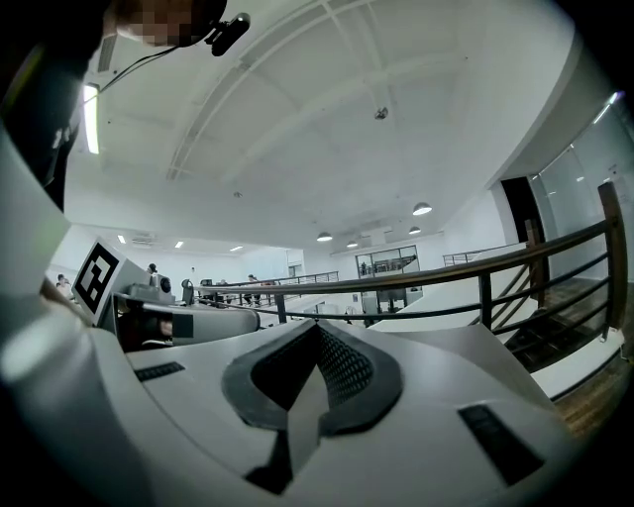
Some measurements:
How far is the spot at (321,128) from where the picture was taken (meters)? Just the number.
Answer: 2.391
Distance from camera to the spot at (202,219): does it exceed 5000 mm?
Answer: No.
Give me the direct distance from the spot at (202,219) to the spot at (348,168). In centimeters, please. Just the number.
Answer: 396.4
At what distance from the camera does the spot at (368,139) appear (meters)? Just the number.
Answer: 2.682
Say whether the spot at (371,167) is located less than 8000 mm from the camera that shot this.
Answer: Yes.
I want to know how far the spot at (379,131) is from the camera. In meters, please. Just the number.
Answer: 2.459
